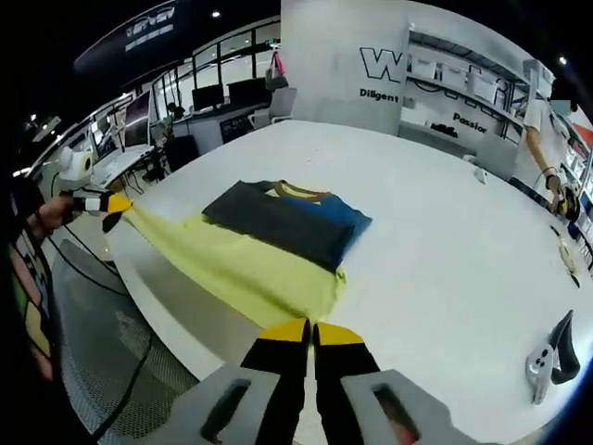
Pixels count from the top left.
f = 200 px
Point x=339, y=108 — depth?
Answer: 108.4 cm
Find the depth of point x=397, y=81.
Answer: 173.1 cm
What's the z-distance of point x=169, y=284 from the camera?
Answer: 26.6 cm
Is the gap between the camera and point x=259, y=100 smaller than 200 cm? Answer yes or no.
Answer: No
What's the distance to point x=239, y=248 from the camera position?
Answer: 32.0 cm
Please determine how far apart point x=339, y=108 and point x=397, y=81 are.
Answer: 158.9 cm
